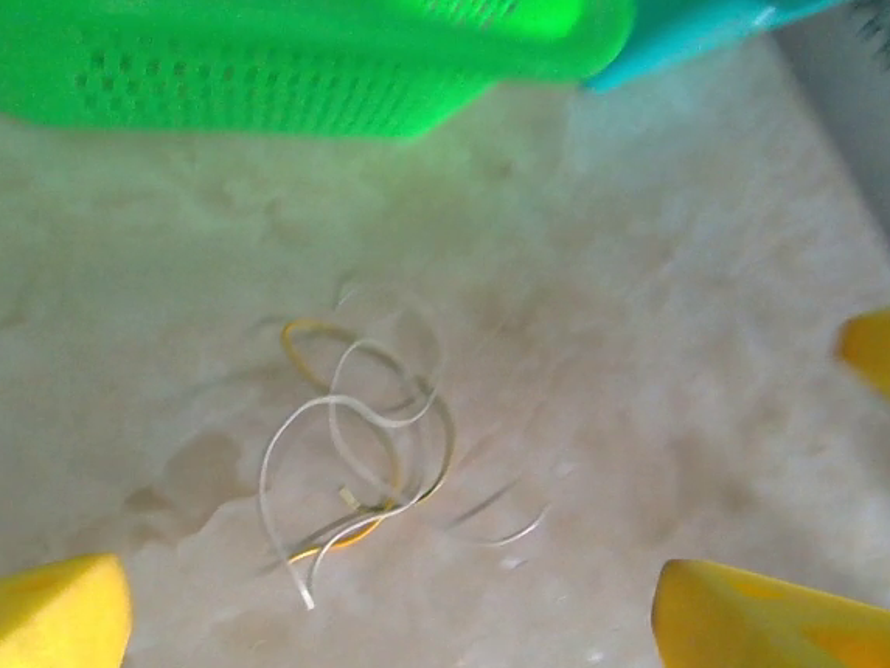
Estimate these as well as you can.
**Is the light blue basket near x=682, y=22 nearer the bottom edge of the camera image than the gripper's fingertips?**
No.

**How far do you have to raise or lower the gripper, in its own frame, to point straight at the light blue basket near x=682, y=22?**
For the arm to point straight at the light blue basket near x=682, y=22, its up/down shift in gripper coordinates is 9.3 centimeters up.

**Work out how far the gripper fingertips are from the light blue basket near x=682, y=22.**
Distance is 31.5 centimeters.

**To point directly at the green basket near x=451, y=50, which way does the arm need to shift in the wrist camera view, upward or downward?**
It has to go up to point at the green basket near x=451, y=50.

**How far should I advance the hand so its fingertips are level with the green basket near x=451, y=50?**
Still 12.8 centimeters.

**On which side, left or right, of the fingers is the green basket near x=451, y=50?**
My answer: right.

